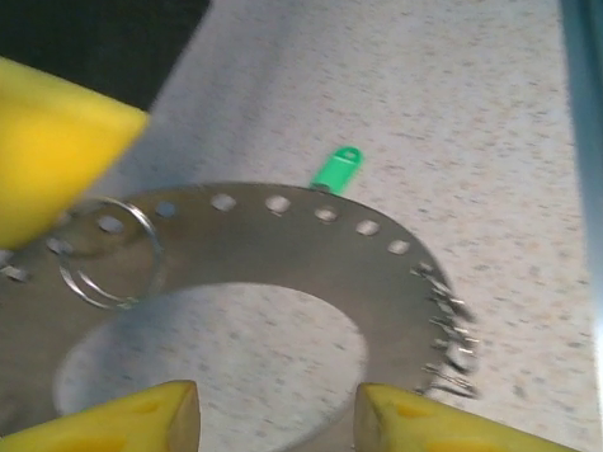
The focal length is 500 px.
**Question:** Give an estimate of the distance between the surface at x=297, y=64 and the surface at x=271, y=6. Measure in centimetres. Round it.
**Answer:** 11cm.

**Question:** In the actual world, the surface at x=84, y=151 is how far from the surface at x=227, y=431 (centimetres)? Round it.
**Answer:** 20cm.

**Question:** Tell me if the surface at x=271, y=6 is nearer to the camera than 110cm.
**Answer:** Yep.

**Question:** distance from camera to the surface at x=104, y=375 (centimetres)? Round it.
**Answer:** 29cm.

**Question:** Is the surface at x=84, y=151 out past 4cm from the camera?
**Answer:** Yep.

